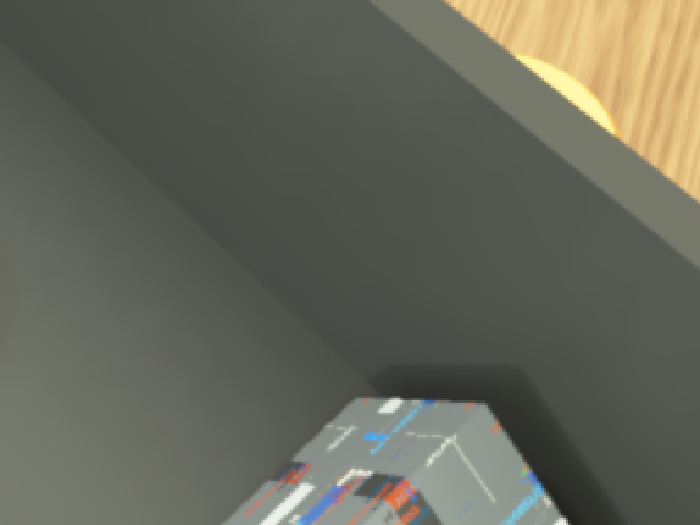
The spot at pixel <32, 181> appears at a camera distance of 474 mm.
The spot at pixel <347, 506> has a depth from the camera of 358 mm.
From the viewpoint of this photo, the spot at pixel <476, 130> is 329 mm away.
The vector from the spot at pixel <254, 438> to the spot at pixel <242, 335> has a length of 38 mm.
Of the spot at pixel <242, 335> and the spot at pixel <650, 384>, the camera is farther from the spot at pixel <242, 335>.
